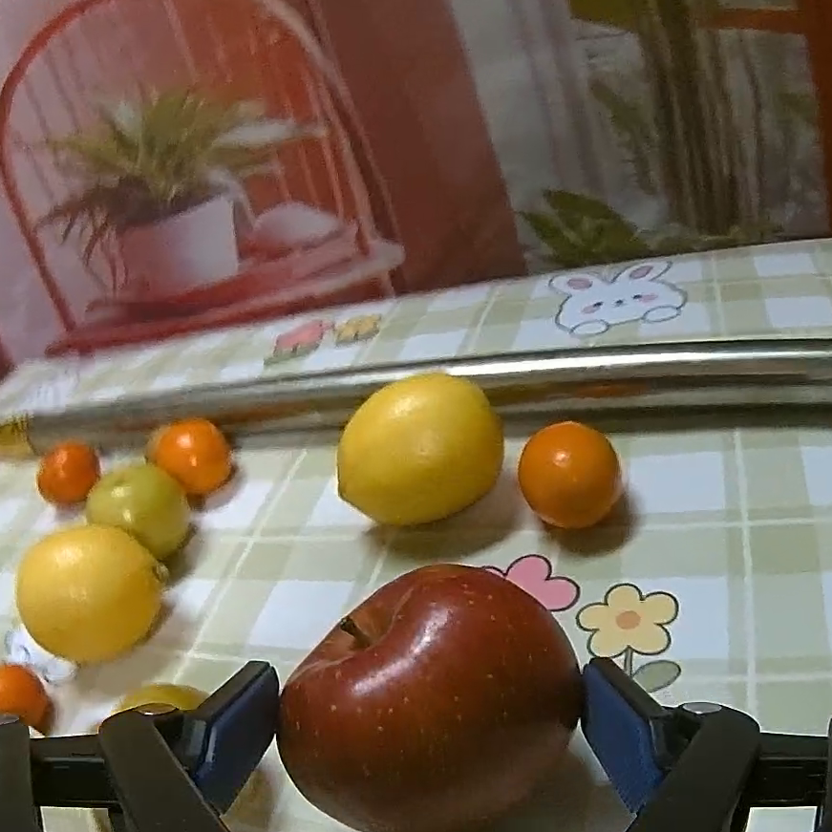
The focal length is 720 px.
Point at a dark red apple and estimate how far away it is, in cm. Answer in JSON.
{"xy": [428, 699], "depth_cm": 12.0}
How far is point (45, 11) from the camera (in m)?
0.50
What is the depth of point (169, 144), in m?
0.60
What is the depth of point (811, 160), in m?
0.49
